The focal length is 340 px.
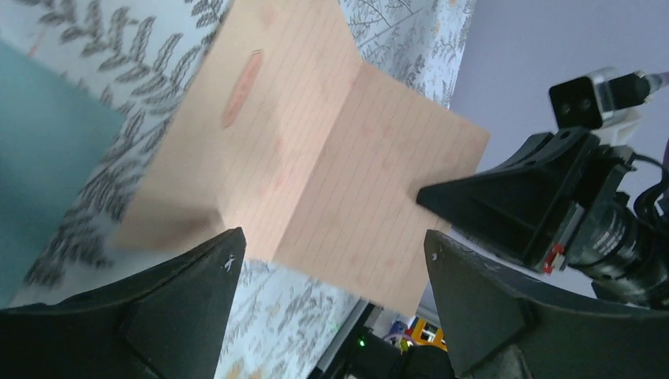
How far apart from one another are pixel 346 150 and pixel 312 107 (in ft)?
0.141

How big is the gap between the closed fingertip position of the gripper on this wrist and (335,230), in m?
0.072

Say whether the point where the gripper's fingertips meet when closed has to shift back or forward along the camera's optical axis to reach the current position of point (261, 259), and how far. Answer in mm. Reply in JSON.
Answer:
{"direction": "forward", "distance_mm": 48}

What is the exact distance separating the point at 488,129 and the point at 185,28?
1.716 feet

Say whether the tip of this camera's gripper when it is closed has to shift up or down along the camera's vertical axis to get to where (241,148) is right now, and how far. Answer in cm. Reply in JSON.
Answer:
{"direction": "up", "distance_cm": 3.8}

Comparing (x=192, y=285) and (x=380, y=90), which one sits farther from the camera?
(x=380, y=90)

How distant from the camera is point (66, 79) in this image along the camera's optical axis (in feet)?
0.278

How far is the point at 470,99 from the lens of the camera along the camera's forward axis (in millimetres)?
528

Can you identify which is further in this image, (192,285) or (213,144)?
(213,144)

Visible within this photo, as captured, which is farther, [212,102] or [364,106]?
[364,106]

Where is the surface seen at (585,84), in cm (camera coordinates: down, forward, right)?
(-8.0, 24.5, 18.2)

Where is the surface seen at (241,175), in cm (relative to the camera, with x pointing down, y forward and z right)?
(-0.8, 15.6, -4.4)

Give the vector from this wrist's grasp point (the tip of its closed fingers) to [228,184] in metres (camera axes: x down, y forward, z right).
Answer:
(-0.023, 0.001, -0.046)

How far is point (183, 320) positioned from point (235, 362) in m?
0.142

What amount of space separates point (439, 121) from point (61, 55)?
20.2 centimetres

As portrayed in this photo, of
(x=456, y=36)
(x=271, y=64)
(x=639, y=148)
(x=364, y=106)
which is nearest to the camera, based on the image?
(x=271, y=64)

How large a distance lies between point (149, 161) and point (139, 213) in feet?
0.062

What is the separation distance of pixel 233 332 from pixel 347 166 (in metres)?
0.122

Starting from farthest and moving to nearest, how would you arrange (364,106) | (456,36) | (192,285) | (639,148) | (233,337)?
(639,148) > (456,36) > (364,106) > (233,337) > (192,285)

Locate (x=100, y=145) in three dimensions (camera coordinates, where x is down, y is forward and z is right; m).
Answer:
(-0.014, 0.097, -0.068)

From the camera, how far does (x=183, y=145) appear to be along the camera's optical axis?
12.2 centimetres

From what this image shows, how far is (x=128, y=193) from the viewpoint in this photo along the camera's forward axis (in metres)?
0.110

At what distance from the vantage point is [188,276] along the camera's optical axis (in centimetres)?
9.5

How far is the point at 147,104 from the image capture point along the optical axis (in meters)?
0.105

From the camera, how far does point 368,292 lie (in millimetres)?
225

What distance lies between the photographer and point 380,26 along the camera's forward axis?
224mm

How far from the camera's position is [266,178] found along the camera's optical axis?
0.570 ft
